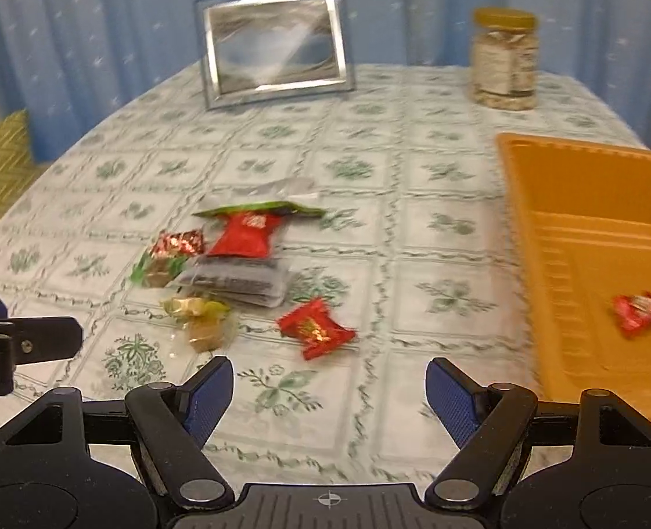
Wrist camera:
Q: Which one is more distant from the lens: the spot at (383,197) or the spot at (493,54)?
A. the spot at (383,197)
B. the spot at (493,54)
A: B
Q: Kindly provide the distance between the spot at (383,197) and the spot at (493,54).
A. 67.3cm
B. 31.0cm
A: B
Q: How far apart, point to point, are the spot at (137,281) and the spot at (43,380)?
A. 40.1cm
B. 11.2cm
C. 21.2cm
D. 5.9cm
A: B
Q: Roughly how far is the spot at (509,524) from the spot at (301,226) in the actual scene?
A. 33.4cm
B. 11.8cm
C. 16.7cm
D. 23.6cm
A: A
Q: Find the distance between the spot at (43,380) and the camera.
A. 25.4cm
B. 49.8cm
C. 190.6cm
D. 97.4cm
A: A
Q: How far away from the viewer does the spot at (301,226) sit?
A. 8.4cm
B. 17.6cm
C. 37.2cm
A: C
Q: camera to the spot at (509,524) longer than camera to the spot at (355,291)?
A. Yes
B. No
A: B
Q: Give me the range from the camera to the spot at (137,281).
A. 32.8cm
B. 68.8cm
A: A
